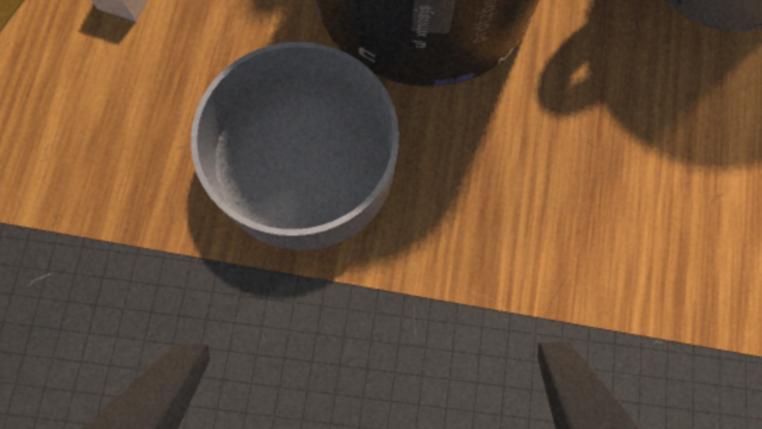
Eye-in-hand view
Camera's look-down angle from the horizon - 76°
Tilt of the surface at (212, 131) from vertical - 2°
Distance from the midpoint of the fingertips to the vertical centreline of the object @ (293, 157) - 6.4cm
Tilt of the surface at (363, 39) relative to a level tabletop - 90°
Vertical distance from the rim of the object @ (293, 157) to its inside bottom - 2.0cm
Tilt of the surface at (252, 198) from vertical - 90°
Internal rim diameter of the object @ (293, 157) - 5.4cm
